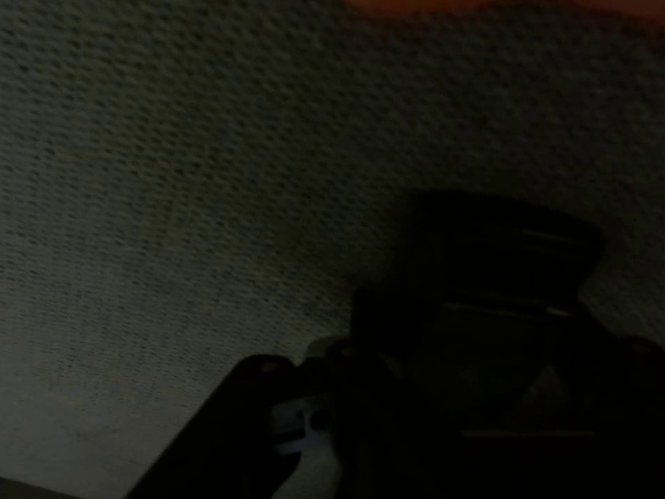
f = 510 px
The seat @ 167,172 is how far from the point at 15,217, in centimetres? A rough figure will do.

The distance from the point at 15,217 to the seat @ 167,172 is 6cm.

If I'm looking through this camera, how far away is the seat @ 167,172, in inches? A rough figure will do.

From where the picture was taken, the seat @ 167,172 is about 6in away.

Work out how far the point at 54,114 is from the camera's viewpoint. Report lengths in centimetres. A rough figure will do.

From the lens, the point at 54,114 is about 14cm away.

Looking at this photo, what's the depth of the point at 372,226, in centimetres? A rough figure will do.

The point at 372,226 lies at roughly 14cm from the camera.

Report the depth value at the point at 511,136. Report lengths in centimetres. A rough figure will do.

The point at 511,136 sits 12cm from the camera.

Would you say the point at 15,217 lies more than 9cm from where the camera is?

Yes.

